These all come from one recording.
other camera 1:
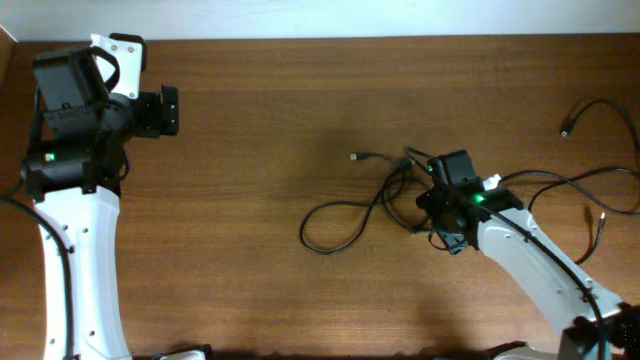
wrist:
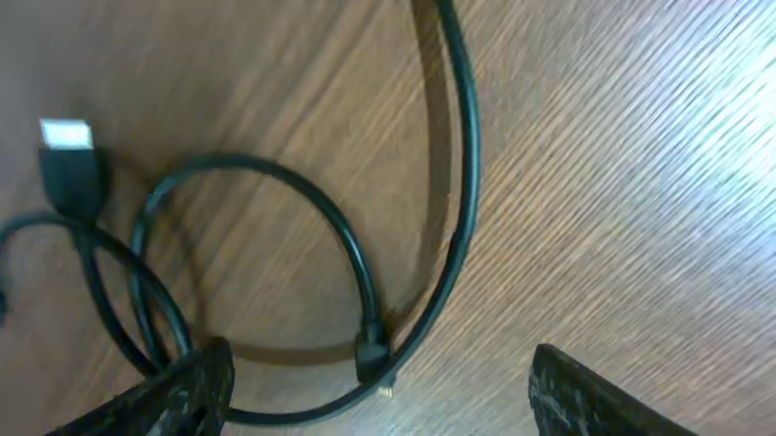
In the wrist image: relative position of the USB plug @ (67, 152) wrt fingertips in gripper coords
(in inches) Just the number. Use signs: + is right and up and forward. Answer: (-5, 1, 3)
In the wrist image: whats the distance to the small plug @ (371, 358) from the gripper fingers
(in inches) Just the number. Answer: 3
